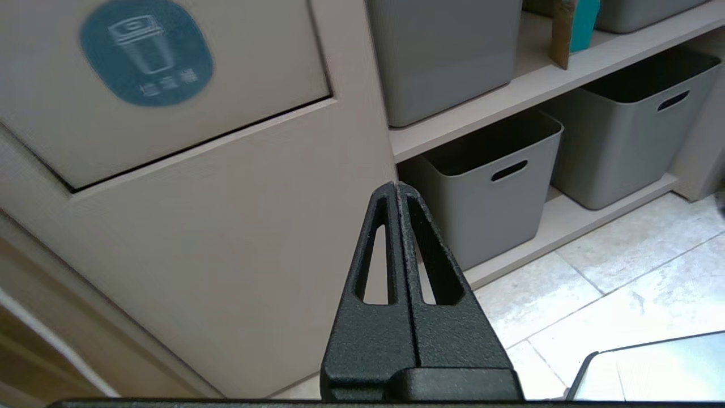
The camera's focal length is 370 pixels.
Input: For my depth test, please say which of the surface at (x=652, y=355) and the bin sticker at (x=146, y=52) is the farther object.
Output: the surface at (x=652, y=355)
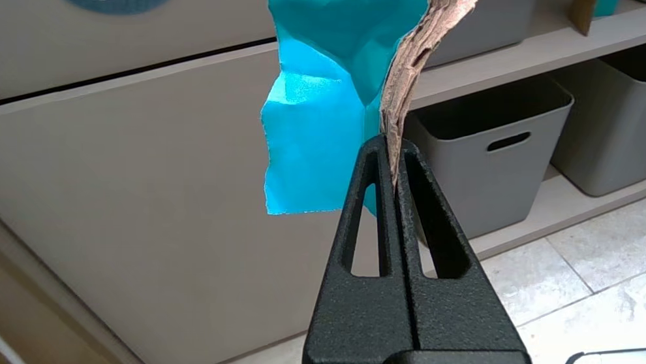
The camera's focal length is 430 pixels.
Input: For my depth test, please say which of the floor at (x=618, y=266) and the surface at (x=493, y=45) is the farther object.
Output: the floor at (x=618, y=266)
